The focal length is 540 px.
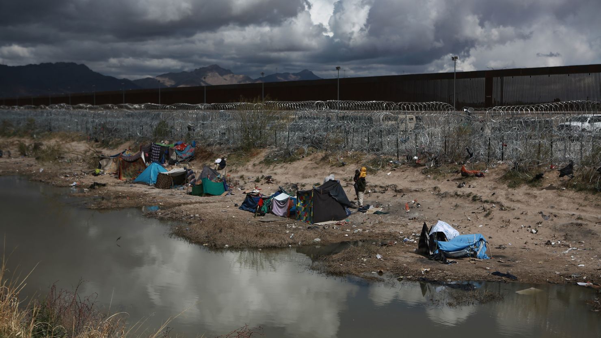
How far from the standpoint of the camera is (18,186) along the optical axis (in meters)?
28.3

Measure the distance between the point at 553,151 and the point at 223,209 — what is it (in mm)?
11663

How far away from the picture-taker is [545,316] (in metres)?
10.2

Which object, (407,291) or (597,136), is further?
(597,136)

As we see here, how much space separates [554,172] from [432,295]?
8.98 m

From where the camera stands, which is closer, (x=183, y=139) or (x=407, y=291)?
(x=407, y=291)

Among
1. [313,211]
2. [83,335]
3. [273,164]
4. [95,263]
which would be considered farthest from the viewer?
[273,164]

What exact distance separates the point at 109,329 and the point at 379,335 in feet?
15.5

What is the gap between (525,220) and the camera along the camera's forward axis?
51.6ft

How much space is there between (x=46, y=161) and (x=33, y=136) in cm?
1869

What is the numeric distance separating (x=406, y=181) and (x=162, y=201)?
9.74 meters

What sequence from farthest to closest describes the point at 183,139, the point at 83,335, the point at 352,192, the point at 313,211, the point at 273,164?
the point at 183,139
the point at 273,164
the point at 352,192
the point at 313,211
the point at 83,335

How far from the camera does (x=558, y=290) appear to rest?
444 inches

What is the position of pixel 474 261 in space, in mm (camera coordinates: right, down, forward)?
(4157, 2212, 12914)

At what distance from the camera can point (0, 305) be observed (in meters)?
6.57

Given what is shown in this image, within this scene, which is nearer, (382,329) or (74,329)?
(74,329)

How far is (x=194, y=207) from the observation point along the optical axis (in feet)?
66.1

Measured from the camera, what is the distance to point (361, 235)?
1588 cm

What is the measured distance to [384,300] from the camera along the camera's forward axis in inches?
435

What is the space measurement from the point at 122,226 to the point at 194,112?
1960 cm

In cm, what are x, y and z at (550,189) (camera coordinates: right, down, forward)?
(790, 66, 1712)

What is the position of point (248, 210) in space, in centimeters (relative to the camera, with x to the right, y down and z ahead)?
(-183, 147, 1897)

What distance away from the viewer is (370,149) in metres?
24.3
